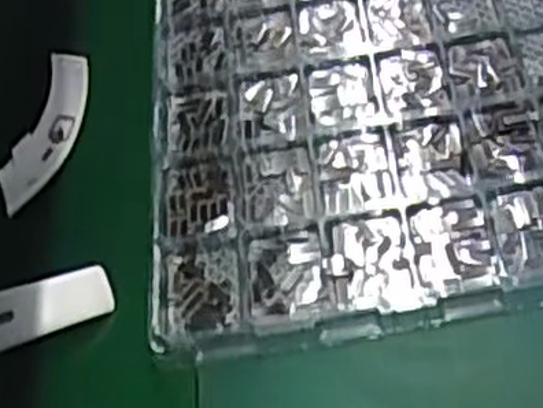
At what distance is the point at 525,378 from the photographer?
28.13 inches

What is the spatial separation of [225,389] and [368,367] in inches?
4.58

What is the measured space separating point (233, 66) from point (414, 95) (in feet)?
0.640

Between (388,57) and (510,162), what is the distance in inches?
7.12

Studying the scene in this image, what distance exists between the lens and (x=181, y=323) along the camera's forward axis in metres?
0.798

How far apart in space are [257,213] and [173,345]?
0.139 meters

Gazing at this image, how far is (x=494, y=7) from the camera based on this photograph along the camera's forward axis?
3.082ft

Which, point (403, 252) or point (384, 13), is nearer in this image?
point (403, 252)

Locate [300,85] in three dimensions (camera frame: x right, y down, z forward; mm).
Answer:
(30, -118, 929)

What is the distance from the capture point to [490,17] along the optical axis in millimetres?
933

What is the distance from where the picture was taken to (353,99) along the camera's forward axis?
2.962 feet

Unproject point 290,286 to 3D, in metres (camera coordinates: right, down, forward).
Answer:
(0.017, 0.068, 0.799)

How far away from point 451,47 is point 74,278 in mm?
421

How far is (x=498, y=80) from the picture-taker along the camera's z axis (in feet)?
2.908

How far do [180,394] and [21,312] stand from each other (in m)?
0.216

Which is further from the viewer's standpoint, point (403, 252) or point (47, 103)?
point (47, 103)

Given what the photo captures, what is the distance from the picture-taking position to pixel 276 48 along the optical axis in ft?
3.155

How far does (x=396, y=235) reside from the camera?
0.803 meters

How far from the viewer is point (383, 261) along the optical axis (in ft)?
2.606

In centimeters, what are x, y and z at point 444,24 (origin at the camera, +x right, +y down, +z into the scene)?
(17.9, -18.5, 93.8)
